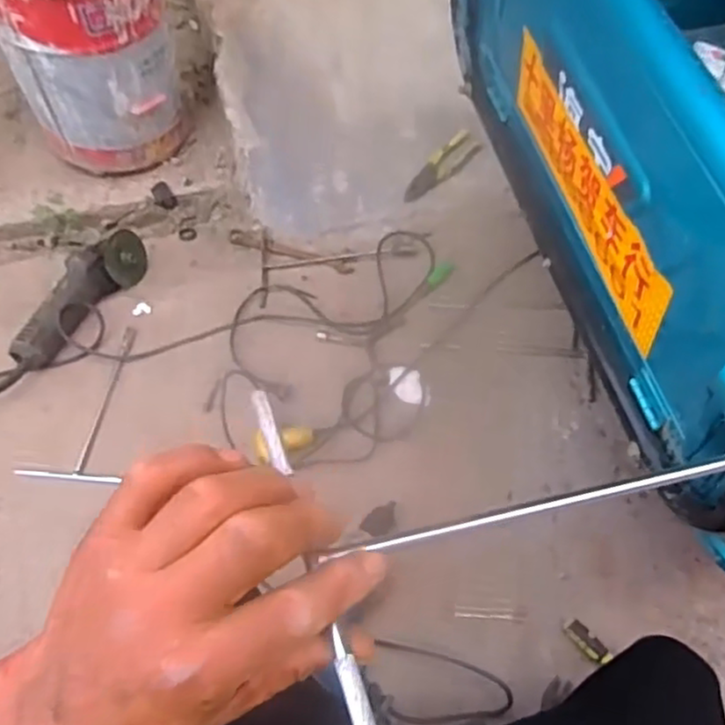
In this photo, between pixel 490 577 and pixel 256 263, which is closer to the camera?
pixel 490 577

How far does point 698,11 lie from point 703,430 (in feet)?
2.361

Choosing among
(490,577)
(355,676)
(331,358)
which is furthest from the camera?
(331,358)

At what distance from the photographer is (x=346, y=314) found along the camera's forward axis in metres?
1.310

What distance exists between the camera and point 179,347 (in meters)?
1.290

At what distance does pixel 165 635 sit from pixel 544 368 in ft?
3.189

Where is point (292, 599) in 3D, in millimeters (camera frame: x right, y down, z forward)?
(-27, 92, 259)

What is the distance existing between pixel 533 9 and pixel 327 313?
2.099ft

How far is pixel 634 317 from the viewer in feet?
2.203

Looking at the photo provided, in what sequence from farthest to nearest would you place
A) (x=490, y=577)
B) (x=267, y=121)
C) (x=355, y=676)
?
1. (x=267, y=121)
2. (x=490, y=577)
3. (x=355, y=676)

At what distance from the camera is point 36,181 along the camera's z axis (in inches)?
62.12

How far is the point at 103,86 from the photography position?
4.688 feet

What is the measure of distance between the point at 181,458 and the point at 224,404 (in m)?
0.906

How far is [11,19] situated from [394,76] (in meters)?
0.680

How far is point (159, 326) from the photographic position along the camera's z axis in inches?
52.08

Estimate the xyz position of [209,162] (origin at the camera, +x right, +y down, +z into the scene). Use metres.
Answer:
(-0.300, -0.394, 1.564)

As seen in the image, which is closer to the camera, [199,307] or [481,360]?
[481,360]

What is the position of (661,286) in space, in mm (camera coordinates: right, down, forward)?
(273, -69, 612)

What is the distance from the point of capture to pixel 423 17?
1.590 metres

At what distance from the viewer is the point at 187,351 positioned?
4.204ft

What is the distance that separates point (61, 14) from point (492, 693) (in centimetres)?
127.4

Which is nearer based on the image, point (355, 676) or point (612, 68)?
point (355, 676)

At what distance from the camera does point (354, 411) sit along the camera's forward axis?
117.2 centimetres
